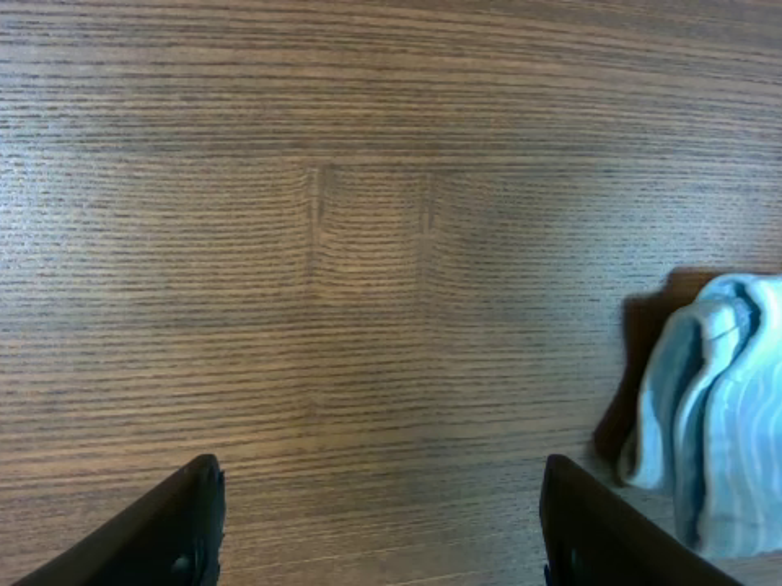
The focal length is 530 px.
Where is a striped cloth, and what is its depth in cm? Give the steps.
Location: (768, 438)
Opposite edges: (763, 277), (763, 551)
Span in pixels = 551 − 277 = 274 px
Actual span ≈ 10.3 cm
Depth = focal length × actual span ÷ span in pixels = 530 × 10.3 ÷ 274 = 19.9 cm
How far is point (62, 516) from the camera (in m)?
0.162
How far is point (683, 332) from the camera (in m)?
0.192
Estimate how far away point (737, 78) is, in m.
0.193
